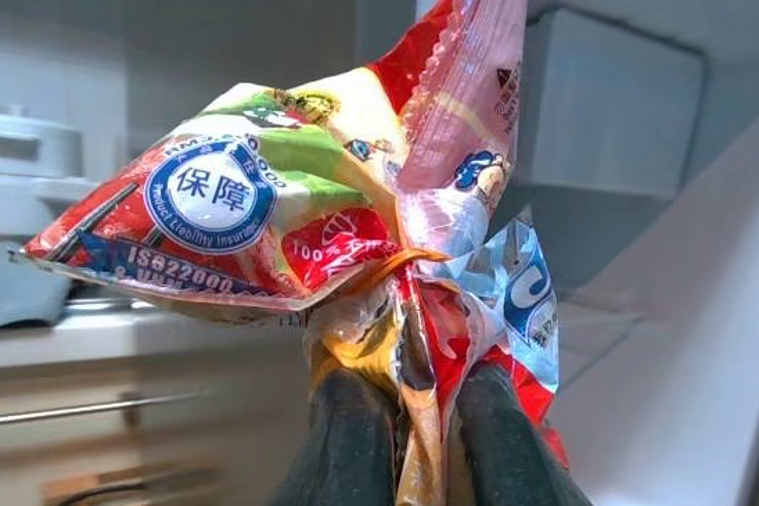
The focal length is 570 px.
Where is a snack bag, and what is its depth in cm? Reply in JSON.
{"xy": [333, 200], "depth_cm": 9.7}
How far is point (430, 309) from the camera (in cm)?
9.3
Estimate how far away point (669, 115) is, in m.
0.432
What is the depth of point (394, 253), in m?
0.098
